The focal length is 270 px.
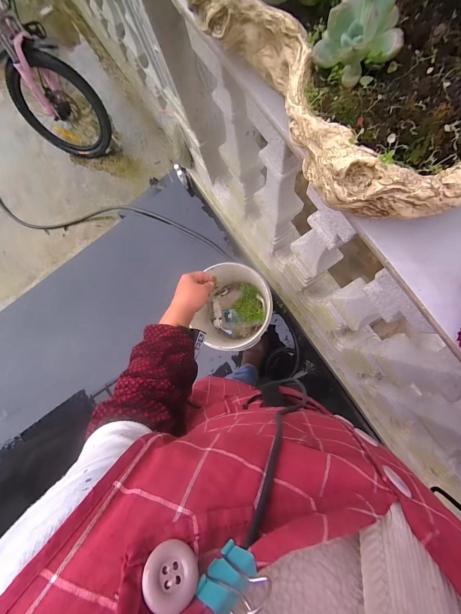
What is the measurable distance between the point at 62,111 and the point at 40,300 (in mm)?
997

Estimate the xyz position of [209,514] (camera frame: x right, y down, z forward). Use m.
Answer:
(-0.011, 0.106, 0.138)

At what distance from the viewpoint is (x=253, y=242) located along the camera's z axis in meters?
1.22

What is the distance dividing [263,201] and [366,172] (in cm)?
64.2

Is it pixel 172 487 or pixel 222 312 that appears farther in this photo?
pixel 222 312

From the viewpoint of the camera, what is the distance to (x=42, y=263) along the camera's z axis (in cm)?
161.7

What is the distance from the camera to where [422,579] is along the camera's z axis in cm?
15.0

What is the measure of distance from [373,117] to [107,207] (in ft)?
5.42

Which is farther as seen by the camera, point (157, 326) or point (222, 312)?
point (222, 312)

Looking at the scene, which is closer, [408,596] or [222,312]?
[408,596]

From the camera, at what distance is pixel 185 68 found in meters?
0.71

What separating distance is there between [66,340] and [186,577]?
6.033 ft

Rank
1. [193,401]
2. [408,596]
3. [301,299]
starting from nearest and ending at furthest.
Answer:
[408,596], [193,401], [301,299]

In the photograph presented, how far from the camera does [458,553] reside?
16.9 centimetres

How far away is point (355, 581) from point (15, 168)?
222.3 centimetres

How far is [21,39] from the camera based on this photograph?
1135mm

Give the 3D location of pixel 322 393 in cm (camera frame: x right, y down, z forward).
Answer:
(42.4, 40.3, 125.5)

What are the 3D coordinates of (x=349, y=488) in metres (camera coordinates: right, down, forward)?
(0.080, 0.122, 0.181)

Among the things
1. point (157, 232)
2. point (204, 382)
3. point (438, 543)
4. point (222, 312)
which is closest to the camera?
point (438, 543)

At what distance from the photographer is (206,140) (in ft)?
3.18

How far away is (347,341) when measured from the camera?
1.09 m

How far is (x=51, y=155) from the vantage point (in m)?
1.64

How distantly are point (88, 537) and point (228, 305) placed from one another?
116.5cm
